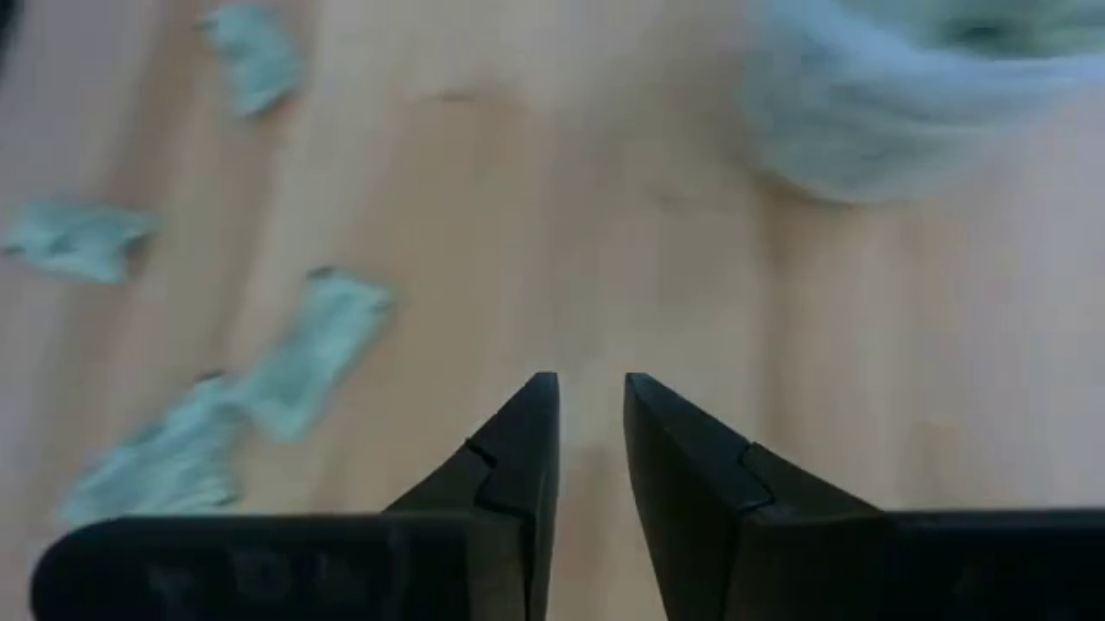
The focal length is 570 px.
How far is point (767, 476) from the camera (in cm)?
6.6
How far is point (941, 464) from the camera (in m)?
0.17
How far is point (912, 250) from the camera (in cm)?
18.3
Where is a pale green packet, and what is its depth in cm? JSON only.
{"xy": [282, 390], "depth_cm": 18.3}
